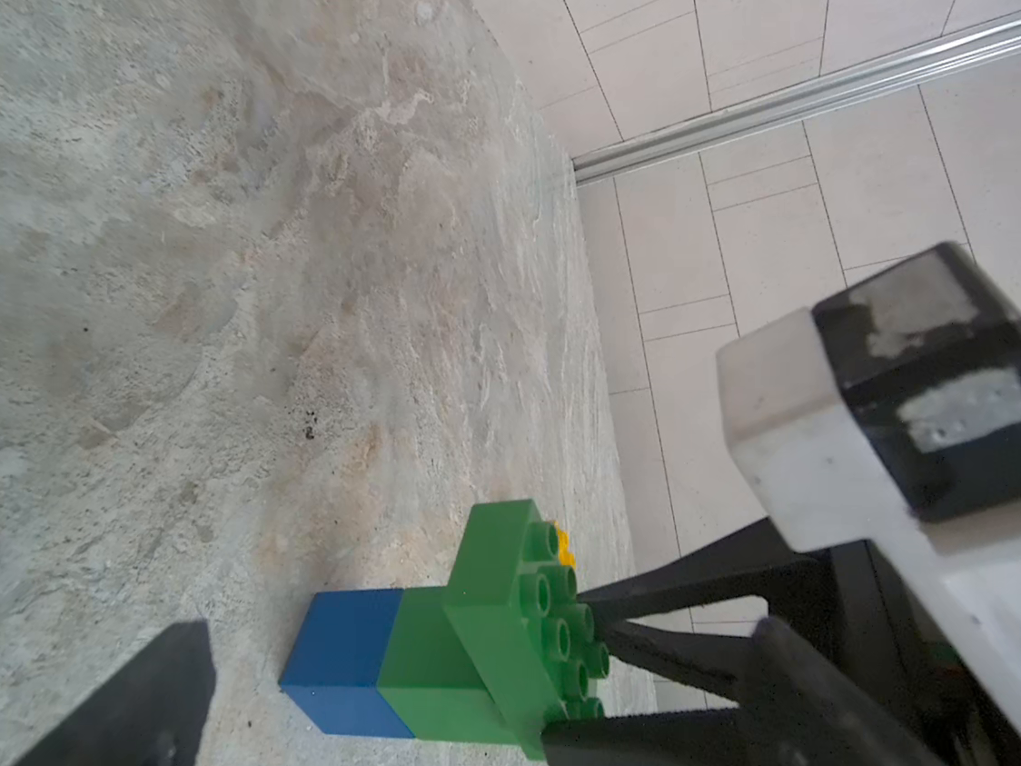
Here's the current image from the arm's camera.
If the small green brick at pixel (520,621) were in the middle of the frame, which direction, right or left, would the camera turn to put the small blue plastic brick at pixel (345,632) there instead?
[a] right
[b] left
b
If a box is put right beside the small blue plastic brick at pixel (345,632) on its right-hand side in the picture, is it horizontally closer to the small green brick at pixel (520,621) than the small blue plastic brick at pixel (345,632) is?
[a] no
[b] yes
b
